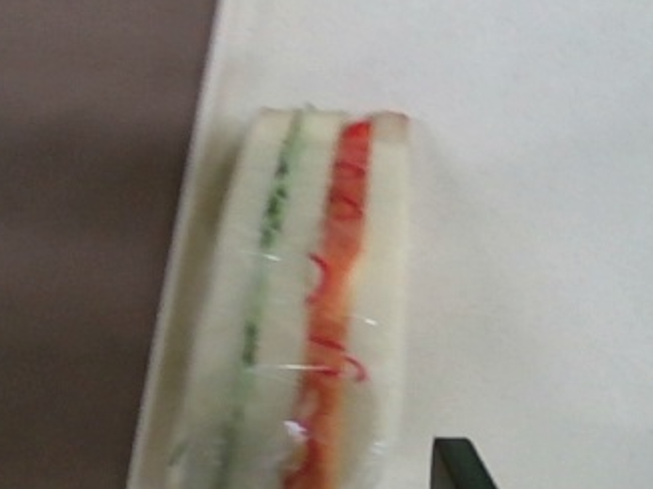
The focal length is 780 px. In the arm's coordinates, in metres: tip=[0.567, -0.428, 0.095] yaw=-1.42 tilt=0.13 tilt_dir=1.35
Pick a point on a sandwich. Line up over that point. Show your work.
Sandwich: pixel (291, 379)
Spot straight below the gripper: (222, 414)
Gap right in the picture: about 0.015 m
Gap up in the picture: about 0.008 m
Picture right, in the arm's axes = (cos(yaw), sin(yaw)) = (cos(-1.42), sin(-1.42)) = (0.150, -0.989)
Picture up, in the arm's axes = (-sin(yaw), cos(yaw)) = (0.989, 0.150)
Move = gap right * picture right + gap up * picture up = 0.015 * (0.150, -0.989) + 0.008 * (0.989, 0.150) = (0.010, -0.014) m
Target = tip + move = (0.567, -0.428) + (0.010, -0.014) = (0.577, -0.442) m
Distance to move = sqrt(0.010^2 + (-0.014)^2) = 0.017 m
Already lined up (within 0.02 m)? 0.017 < 0.02, so yes
